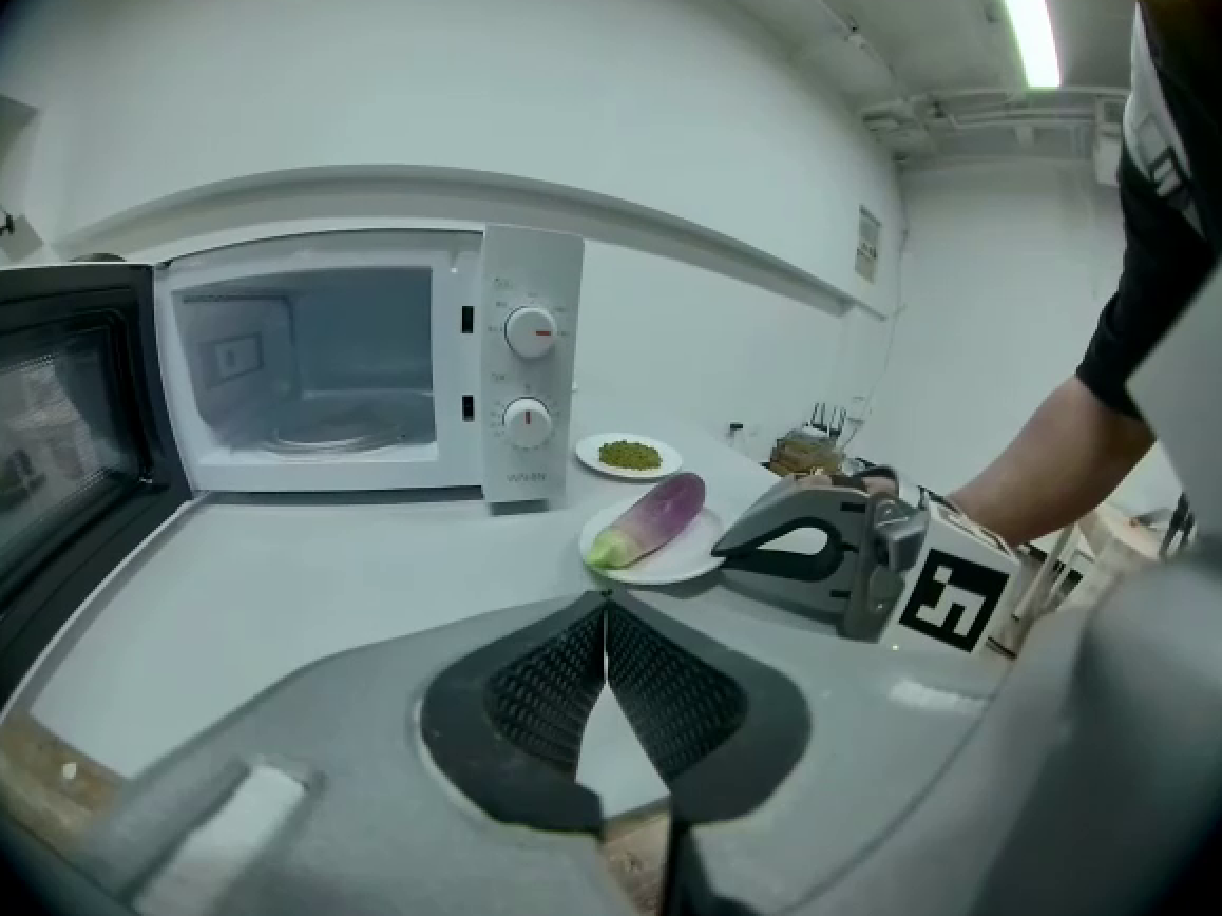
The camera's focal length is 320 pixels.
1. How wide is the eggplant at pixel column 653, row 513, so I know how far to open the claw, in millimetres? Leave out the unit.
41
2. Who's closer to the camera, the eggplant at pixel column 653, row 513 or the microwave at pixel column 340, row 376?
eggplant
